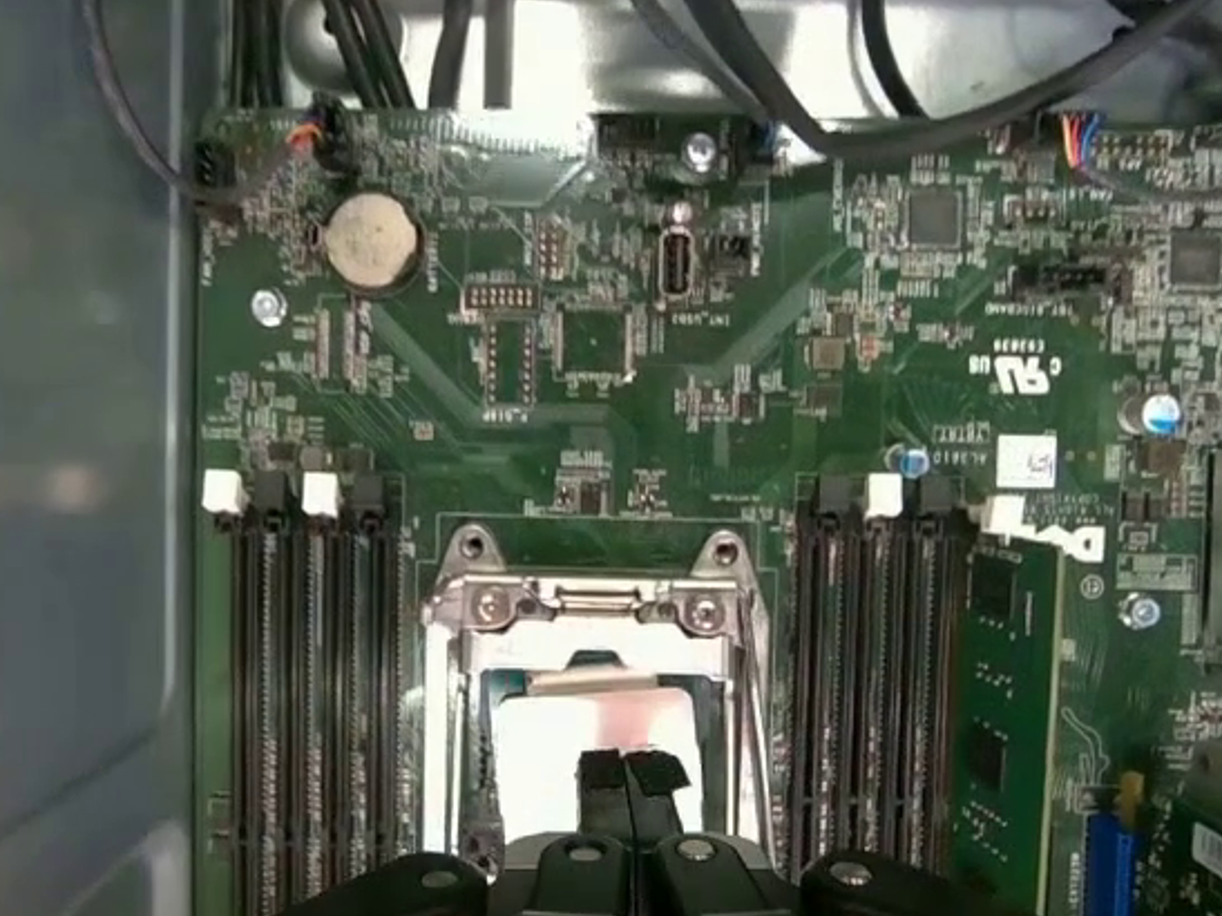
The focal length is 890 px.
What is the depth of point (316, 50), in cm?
20.9
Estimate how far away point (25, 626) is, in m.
0.144
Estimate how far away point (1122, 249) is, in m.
0.193
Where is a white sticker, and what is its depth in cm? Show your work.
Position in the image: (1028, 461)
Edges: (995, 460), (1055, 460)
Apparent span = 1055 − 995 = 60 px
True span ≈ 1.3 cm
Distance = focal length × true span ÷ apparent span = 890 × 1.3 ÷ 60 = 19.3 cm
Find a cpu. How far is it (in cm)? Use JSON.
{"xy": [575, 716], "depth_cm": 18.5}
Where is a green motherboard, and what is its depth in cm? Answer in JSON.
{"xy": [535, 264], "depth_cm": 19.6}
